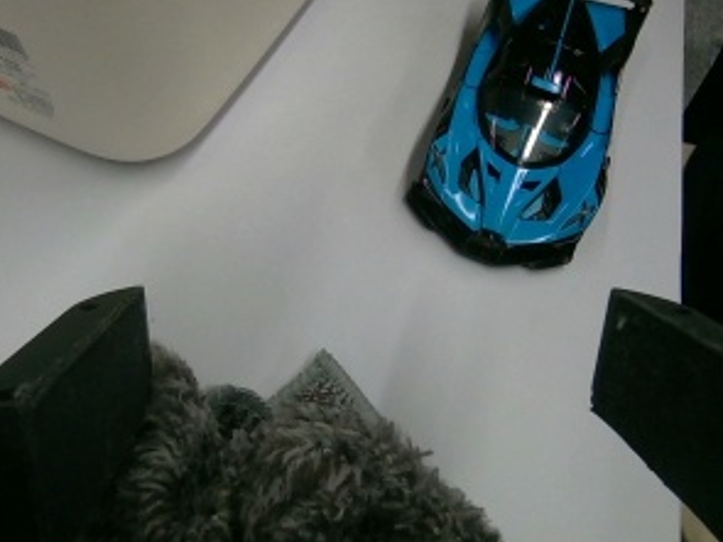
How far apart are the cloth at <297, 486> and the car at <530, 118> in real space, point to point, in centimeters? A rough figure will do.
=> approximately 18cm
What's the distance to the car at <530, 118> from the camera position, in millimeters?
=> approximately 214mm
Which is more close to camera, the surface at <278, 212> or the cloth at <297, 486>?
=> the cloth at <297, 486>
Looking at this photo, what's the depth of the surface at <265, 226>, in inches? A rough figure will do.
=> approximately 8in
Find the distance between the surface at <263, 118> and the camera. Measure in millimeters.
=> approximately 229mm
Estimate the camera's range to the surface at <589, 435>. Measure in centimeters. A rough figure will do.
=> approximately 18cm
